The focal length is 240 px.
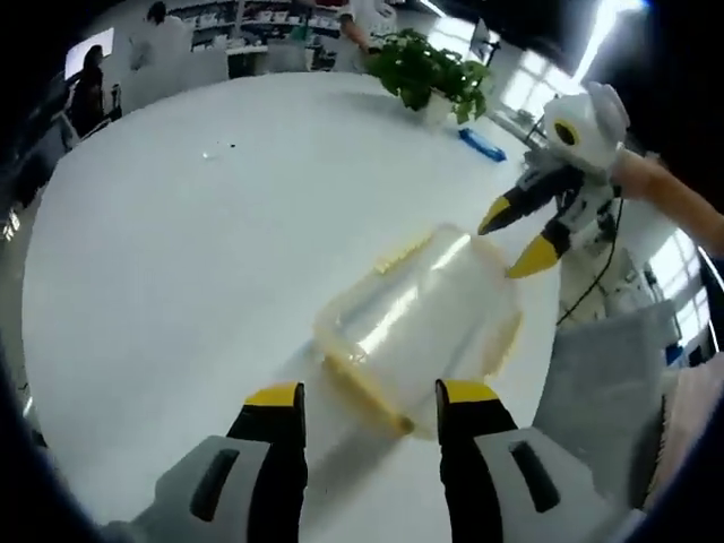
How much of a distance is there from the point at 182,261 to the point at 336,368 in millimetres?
183

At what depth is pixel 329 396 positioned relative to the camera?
0.552 feet

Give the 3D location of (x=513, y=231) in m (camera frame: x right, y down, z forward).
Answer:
(0.282, -0.079, 0.407)

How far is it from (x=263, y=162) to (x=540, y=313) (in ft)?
1.580

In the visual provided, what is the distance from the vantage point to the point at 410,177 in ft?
1.270

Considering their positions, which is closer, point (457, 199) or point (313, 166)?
point (313, 166)

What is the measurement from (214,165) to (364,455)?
1.296 ft

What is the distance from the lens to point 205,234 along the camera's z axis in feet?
0.692

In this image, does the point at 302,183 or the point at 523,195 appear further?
the point at 302,183

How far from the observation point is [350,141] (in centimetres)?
40.6

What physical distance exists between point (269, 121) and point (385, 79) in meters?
0.415

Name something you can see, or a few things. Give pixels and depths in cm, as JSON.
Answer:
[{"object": "potted green plant", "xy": [436, 70], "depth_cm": 44.3}, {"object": "white round table", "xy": [170, 260], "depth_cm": 18.1}]

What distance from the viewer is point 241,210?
0.243 metres

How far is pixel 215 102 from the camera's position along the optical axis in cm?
41.7

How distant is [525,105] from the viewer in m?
2.770

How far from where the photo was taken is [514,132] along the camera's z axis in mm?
2576

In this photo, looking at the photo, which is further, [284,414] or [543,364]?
[543,364]

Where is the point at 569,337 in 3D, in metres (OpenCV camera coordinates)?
(0.325, 0.107, 0.277)
